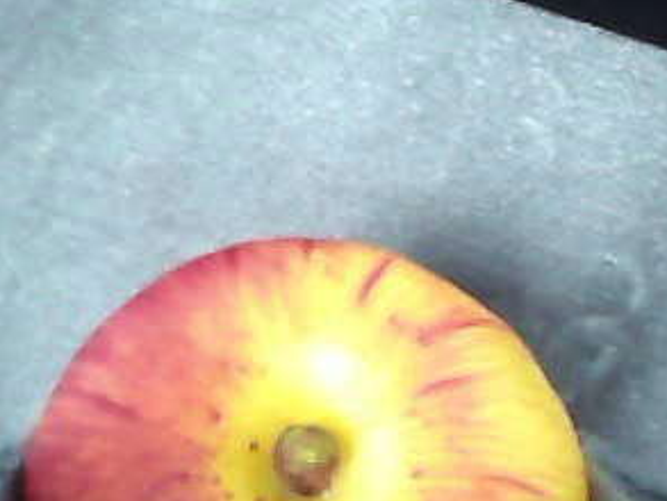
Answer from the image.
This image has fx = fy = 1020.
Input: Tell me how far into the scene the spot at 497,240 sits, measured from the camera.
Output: ~187 mm.
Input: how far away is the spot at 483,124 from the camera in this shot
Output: ~196 mm.
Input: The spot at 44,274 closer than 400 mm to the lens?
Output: Yes.
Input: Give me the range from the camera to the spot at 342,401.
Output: ~116 mm.
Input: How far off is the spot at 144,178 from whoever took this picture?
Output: ~198 mm.
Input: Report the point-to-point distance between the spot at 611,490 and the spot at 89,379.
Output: ~61 mm.
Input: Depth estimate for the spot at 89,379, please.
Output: ~119 mm.
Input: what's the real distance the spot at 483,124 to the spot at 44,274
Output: ~88 mm.
